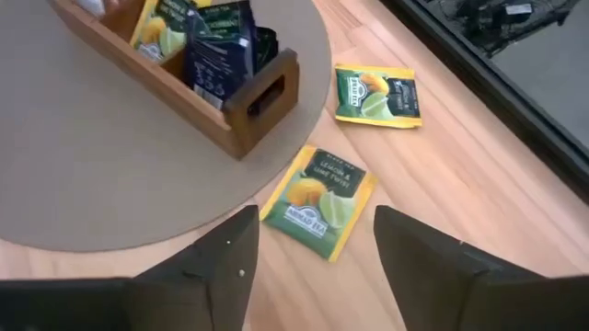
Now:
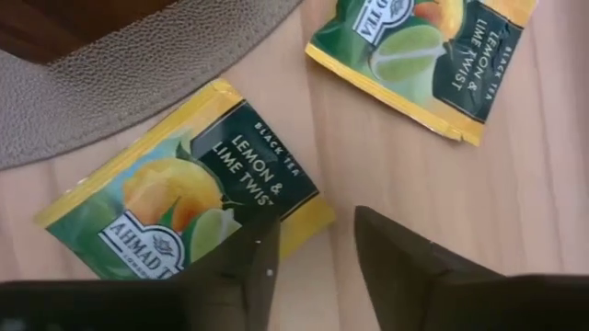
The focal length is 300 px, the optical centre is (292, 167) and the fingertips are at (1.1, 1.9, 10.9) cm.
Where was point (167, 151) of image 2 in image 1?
[297, 177]
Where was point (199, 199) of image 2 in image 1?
[317, 190]
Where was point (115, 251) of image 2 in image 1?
[291, 221]
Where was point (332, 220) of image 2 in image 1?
[378, 179]
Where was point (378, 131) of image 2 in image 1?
[379, 137]
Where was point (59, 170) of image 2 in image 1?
[257, 198]
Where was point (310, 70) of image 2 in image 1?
[339, 125]
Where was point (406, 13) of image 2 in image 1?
[365, 92]
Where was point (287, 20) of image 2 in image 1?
[321, 112]
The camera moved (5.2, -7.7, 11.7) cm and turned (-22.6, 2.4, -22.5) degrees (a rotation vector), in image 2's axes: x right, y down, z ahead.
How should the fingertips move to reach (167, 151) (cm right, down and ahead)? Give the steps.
Match in image 1: (297, 177)
Lens distortion: small
With the camera's turn undone = (297, 177) rotated by (22.6, -2.4, 22.5) degrees = (304, 56)
Shift in x = 304 − 167 = 137 px
Pixels from centre = 304 − 292 = 12 px
Depth = (focal length × move right − pixels from centre × move ahead) ÷ shift = (300 × 5.2 − 12 × 11.7) ÷ 137 = (1560 − 140.4) ÷ 137 = 1419.6 ÷ 137 = 10.4 cm
Right of the camera = (x − centre x) × depth ÷ focal length = (167 − 292) × 10.4 ÷ 300 = -4.3 cm
Down from the camera = (y − centre y) × depth ÷ focal length = (151 − 167) × 10.4 ÷ 300 = -0.6 cm
From the fingertips = (right, down, depth) − fingertips = (-4.3, -0.6, 10.4) − (1.1, 1.9, 10.9) = (-5.4, -2.5, -0.5) cm
Between the fingers? no
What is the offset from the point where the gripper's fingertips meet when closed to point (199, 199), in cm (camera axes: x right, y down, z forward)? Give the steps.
Match in image 1: (317, 190)
Lens distortion: small
With the camera's turn undone = (317, 190) rotated by (22.6, -2.4, 22.5) degrees = (318, 77)
Shift in y = 77 − 199 = -122 px
Pixels from centre = 77 − 167 = -90 px
Depth = (focal length × move down − pixels from centre × move ahead) ÷ shift = (300 × (-7.7) − (-90) × 11.7) ÷ (-122) = (-2310 − (-1053)) ÷ (-122) = -1257 ÷ (-122) = 10.3 cm
Right of the camera = (x − centre x) × depth ÷ focal length = (199 − 292) × 10.3 ÷ 300 = -3.2 cm
Down from the camera = (y − centre y) × depth ÷ focal length = (199 − 167) × 10.3 ÷ 300 = 1.1 cm
From the fingertips = (right, down, depth) − fingertips = (-3.2, 1.1, 10.3) − (1.1, 1.9, 10.9) = (-4.3, -0.8, -0.6) cm
Between the fingers? maybe
